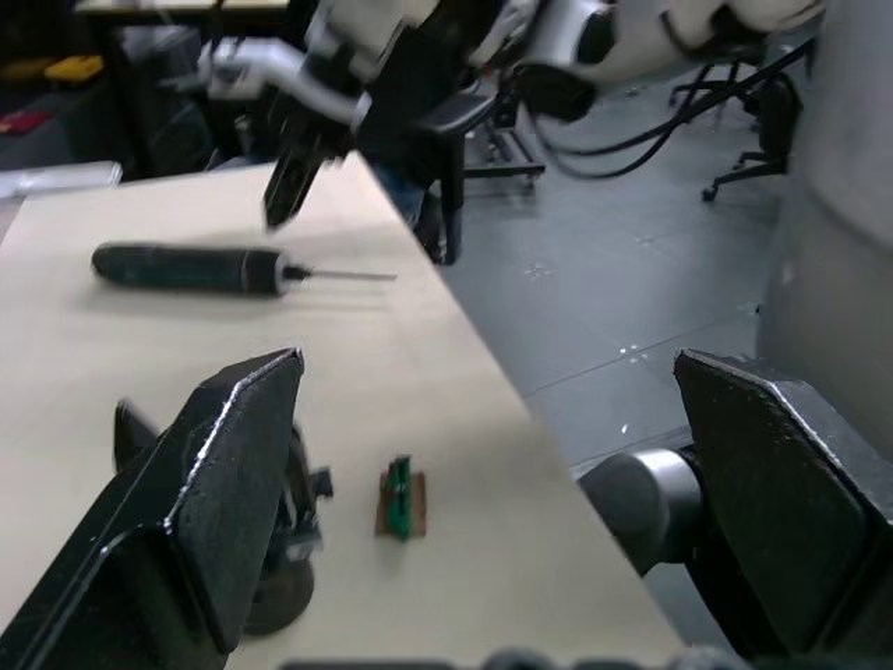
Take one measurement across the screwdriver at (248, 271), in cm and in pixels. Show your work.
Physical size ≈ 26.6 cm
Opposite edges: (92, 266), (394, 277)
Apparent size = √((394 − 92)² + (277 − 266)²) = 302 px
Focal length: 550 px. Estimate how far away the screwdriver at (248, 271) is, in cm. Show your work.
Depth = focal length × physical size / apparent size = 550 × 26.6 / 302 = 48.4 cm
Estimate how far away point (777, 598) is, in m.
0.072
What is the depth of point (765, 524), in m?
0.074
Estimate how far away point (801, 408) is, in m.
0.070
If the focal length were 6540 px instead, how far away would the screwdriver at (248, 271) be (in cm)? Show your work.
Depth = focal length × physical size / apparent size = 6540 × 26.6 / 302 = 576.0 cm
